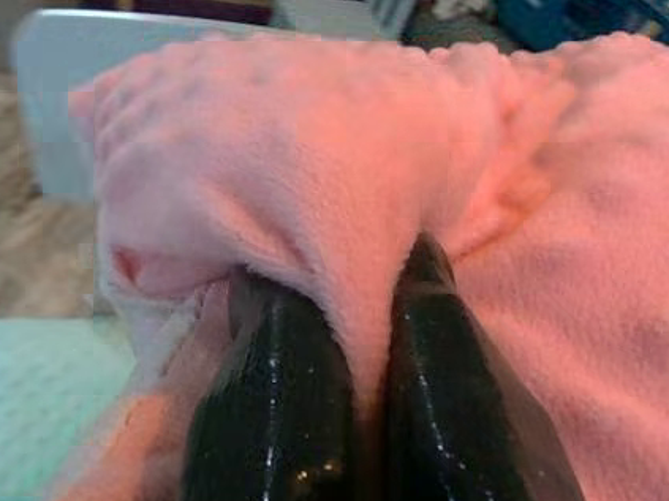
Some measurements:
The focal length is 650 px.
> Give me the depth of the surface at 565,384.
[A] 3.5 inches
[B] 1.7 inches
A
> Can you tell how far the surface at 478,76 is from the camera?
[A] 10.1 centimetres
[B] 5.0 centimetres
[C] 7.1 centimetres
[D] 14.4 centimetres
D
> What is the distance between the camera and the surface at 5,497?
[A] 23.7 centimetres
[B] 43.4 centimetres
B
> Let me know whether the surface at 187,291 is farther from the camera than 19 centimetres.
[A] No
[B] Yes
A
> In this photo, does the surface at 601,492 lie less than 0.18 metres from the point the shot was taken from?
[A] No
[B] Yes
B
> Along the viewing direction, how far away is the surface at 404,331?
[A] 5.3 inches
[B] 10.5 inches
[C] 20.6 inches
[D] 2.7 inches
D
